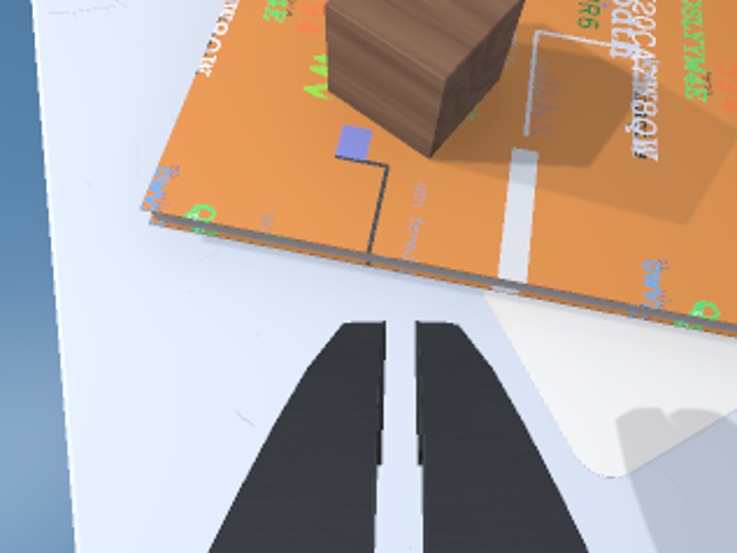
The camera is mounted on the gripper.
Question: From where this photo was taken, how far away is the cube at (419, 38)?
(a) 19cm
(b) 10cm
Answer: a

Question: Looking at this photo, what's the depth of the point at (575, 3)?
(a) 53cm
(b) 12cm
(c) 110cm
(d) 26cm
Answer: d

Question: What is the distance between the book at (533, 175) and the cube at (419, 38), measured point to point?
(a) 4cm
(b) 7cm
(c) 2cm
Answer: b

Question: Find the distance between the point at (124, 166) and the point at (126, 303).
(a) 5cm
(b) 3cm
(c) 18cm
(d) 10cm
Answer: a

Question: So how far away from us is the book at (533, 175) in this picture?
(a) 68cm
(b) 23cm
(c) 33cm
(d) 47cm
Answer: b

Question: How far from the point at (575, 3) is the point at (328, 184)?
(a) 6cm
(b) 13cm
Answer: b

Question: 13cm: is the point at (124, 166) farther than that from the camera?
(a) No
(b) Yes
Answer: b

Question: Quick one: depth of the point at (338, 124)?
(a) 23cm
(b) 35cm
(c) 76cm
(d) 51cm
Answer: a

